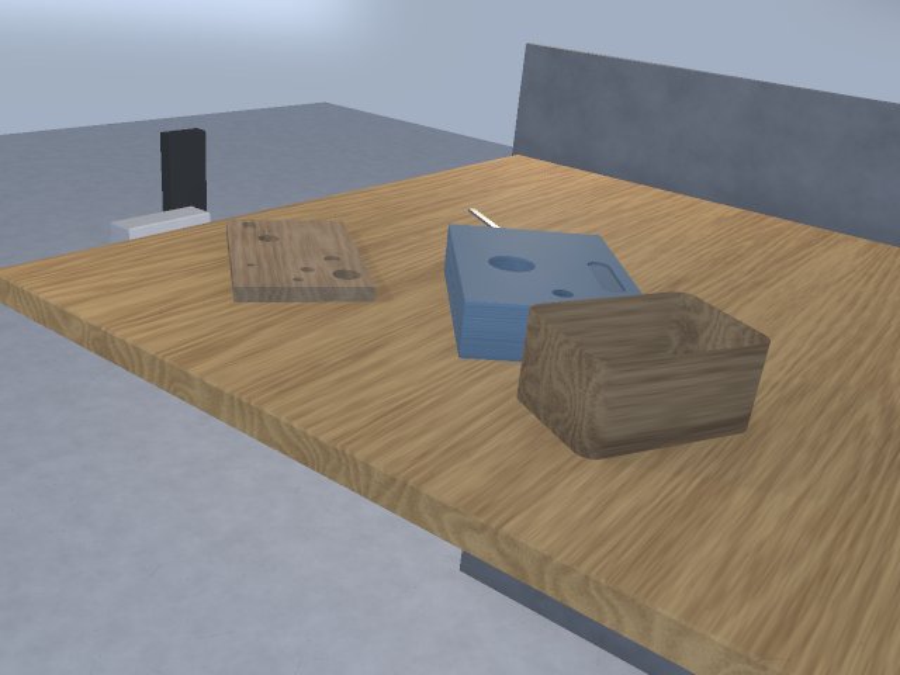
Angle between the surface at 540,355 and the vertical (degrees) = 0 deg
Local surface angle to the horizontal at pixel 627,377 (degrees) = 90 deg
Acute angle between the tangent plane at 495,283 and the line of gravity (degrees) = 90 deg
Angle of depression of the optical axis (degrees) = 24 deg
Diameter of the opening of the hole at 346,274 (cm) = 2.8 cm
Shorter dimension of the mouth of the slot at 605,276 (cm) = 2.1 cm
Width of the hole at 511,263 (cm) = 4.4 cm
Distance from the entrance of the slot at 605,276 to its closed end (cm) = 0.3 cm
